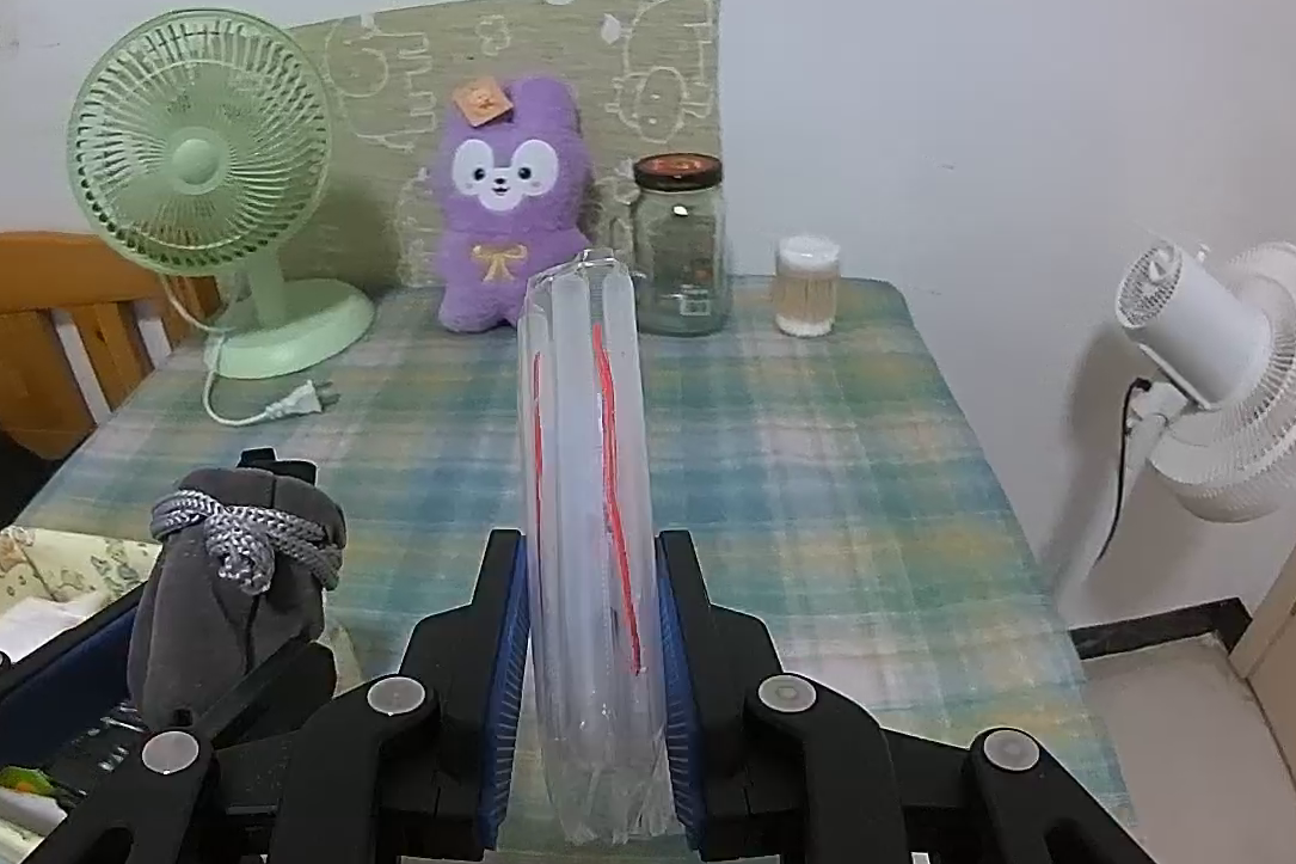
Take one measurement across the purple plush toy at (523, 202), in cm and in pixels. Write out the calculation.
True size ≈ 12.2 cm
Opposite edges: (441, 207), (583, 200)
Apparent size = √((583 - 441)² + (207 - 200)²) = 142 px
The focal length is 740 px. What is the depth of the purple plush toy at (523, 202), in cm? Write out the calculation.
Distance from the camera = focal length · true size / apparent size = 740 · 12.2 / 142 = 63.6 cm
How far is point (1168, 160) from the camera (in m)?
0.586
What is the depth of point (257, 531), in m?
0.124
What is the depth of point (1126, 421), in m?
0.573
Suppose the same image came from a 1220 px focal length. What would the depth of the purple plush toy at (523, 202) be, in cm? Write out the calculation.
Distance from the camera = focal length · true size / apparent size = 1220 · 12.2 / 142 = 104.8 cm
